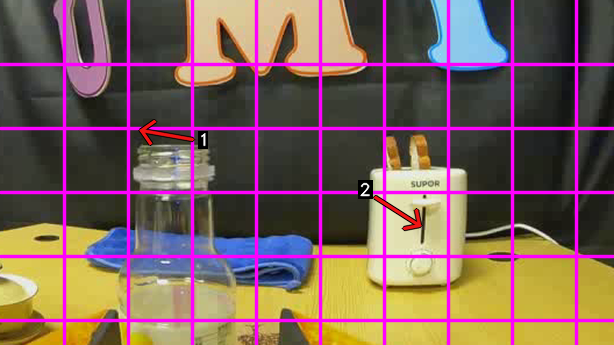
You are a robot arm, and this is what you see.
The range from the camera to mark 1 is 737 mm.
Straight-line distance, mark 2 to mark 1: 602 mm.
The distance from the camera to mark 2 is 452 mm.
